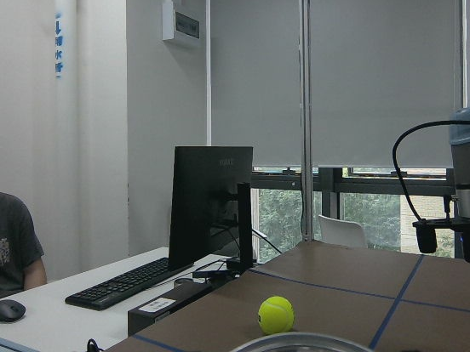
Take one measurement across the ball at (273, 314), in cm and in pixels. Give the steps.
Real span ≈ 6.4 cm
Opposite edges: (258, 317), (293, 311)
Span in pixels = √((293 − 258)² + (317 − 311)²) = 36 px
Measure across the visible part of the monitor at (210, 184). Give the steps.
Real span ≈ 31.0 cm
Opposite edges: (210, 254), (211, 146)
Span in pixels = √((211 − 210)² + (254 − 146)²) = 108 px
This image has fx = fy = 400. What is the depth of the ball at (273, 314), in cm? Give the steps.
Depth = focal length × real span ÷ span in pixels = 400 × 6.4 ÷ 36 = 71.1 cm
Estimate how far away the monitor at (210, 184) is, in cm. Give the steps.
Depth = focal length × real span ÷ span in pixels = 400 × 31.0 ÷ 108 = 114.8 cm
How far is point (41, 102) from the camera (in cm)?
234.8
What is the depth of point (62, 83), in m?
2.233
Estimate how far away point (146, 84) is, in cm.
233.3
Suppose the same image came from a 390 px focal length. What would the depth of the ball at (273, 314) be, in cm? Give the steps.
Depth = focal length × real span ÷ span in pixels = 390 × 6.4 ÷ 36 = 69.3 cm
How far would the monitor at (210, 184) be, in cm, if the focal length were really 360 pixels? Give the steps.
Depth = focal length × real span ÷ span in pixels = 360 × 31.0 ÷ 108 = 103.3 cm
